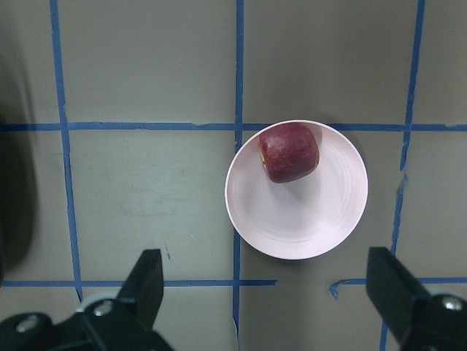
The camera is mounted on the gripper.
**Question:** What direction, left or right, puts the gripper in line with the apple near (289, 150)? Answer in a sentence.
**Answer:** The answer is right.

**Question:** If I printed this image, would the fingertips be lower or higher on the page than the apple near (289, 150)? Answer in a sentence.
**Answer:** In the image, the fingertips appear lower than the apple near (289, 150).

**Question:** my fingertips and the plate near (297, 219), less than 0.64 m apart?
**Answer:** Yep

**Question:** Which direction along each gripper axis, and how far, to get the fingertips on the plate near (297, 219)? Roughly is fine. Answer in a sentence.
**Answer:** It's 0.07 m right, 0.10 m down and 0.33 m forward.

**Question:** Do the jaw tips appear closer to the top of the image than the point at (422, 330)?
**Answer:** Yep.

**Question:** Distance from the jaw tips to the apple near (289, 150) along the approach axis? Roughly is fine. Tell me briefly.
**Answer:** 0.25 m forward.

